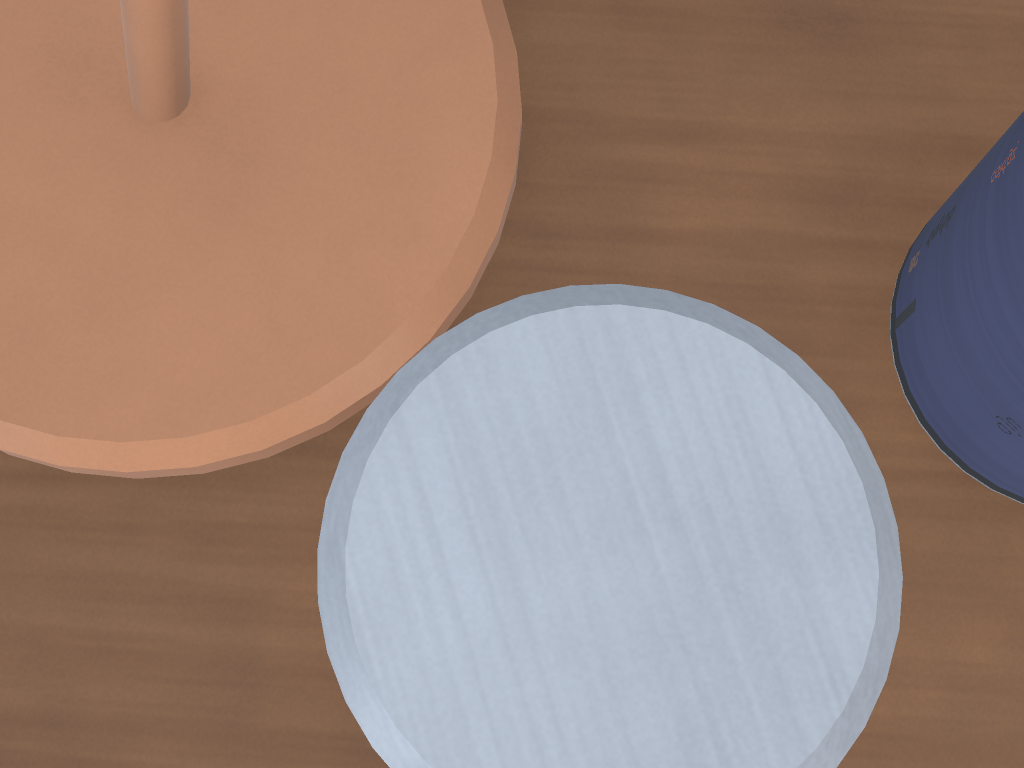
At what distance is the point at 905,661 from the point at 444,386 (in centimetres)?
14.4

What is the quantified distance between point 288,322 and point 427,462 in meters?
0.107

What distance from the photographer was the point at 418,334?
0.277 m

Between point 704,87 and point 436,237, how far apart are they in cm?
7.3

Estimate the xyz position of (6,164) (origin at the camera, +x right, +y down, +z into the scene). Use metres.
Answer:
(-0.102, -0.044, 0.281)

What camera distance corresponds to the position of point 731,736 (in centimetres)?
16.7

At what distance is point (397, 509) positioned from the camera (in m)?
0.173

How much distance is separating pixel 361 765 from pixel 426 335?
0.281ft

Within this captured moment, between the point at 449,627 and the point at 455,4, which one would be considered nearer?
the point at 449,627

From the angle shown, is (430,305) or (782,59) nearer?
(430,305)

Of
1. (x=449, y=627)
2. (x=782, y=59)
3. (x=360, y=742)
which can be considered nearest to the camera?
(x=449, y=627)

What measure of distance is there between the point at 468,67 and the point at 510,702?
158 millimetres

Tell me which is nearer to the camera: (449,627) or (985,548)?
(449,627)

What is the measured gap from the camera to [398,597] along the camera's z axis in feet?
0.560

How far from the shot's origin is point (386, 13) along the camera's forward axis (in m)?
0.289

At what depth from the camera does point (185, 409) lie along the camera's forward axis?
270 millimetres

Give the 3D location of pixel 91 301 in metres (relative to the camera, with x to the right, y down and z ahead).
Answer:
(-0.083, -0.016, 0.275)

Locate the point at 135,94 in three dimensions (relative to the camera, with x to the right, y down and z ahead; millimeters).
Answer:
(-75, -58, 276)

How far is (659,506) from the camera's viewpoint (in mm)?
173

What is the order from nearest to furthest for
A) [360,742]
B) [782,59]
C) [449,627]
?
[449,627] < [360,742] < [782,59]

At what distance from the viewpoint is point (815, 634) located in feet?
0.556

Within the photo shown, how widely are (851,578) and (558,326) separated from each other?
0.158 feet

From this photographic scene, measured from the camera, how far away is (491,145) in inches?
11.11
